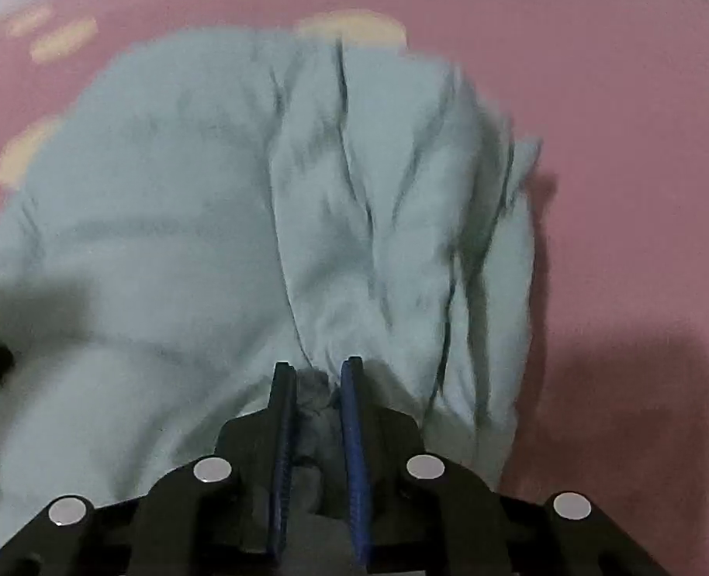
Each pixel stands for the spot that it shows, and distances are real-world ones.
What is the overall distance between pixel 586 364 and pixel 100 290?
0.201m

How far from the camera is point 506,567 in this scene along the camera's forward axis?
0.187ft

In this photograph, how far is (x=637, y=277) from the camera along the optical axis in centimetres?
20.8

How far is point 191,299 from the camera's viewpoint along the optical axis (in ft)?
0.551

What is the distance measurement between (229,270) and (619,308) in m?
0.173

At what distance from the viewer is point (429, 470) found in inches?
3.09

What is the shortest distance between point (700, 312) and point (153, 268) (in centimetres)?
25.4

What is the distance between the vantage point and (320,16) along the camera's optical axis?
398 millimetres

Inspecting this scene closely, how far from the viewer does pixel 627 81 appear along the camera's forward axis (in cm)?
31.7

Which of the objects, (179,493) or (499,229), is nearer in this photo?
(179,493)

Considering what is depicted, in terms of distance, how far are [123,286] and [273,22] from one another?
0.342 metres

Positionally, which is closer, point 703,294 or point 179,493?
point 179,493

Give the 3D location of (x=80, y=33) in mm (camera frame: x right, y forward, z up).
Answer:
(-339, 462, 317)

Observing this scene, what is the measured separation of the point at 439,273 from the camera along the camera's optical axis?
0.144 metres

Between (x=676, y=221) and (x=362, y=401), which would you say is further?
(x=676, y=221)

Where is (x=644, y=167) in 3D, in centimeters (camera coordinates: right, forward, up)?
(18.5, 25.5, 7.3)

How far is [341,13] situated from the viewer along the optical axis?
1.308 ft

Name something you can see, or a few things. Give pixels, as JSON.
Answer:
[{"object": "jacket", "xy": [234, 204]}]
